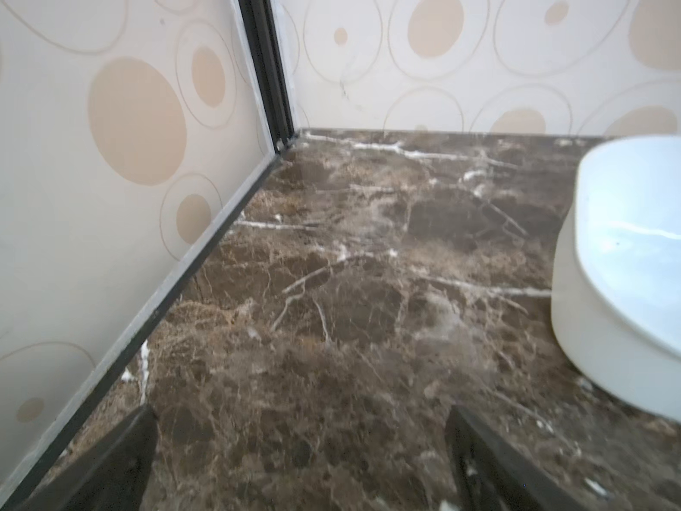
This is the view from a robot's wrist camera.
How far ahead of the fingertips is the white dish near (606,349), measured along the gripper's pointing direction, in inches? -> 1.7 inches
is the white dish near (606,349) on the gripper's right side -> yes
